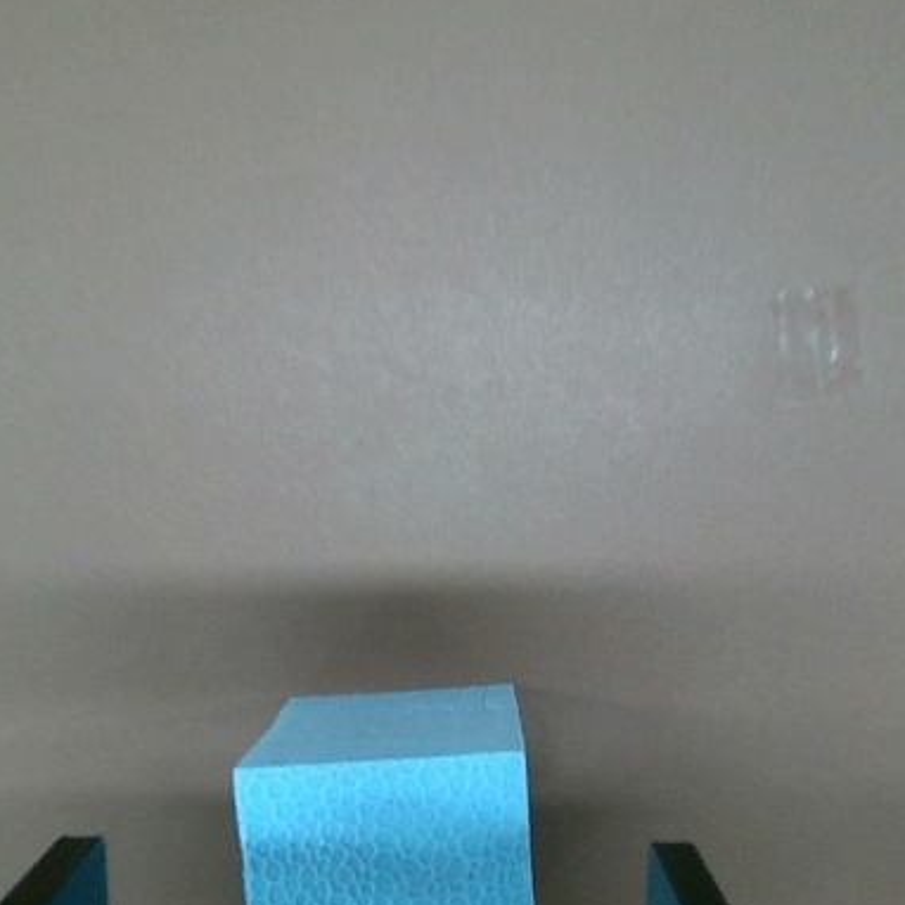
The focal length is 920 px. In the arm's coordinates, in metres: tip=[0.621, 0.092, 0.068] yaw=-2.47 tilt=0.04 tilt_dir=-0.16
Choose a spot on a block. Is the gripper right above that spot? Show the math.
Block: pixel (387, 894)
Where the gripper would land: (391, 809)
Gap right in the picture: about -0.002 m
Gap up in the picture: about -0.018 m
Picture right, in the arm's axes = (cos(yaw), sin(yaw)) = (cos(-2.47), sin(-2.47)) = (-0.783, -0.622)
Picture up, in the arm's axes = (-sin(yaw), cos(yaw)) = (0.622, -0.783)
Move = gap right * picture right + gap up * picture up = -0.002 * (-0.783, -0.622) + (-0.018) * (0.622, -0.783) = (-0.010, 0.015) m
New position = tip + move = (0.621, 0.092) + (-0.010, 0.015) = (0.611, 0.107) m
Distance to move = sqrt((-0.010)^2 + 0.015^2) = 0.018 m
Lined up (within 0.02 m)? 0.018 < 0.02, so yes
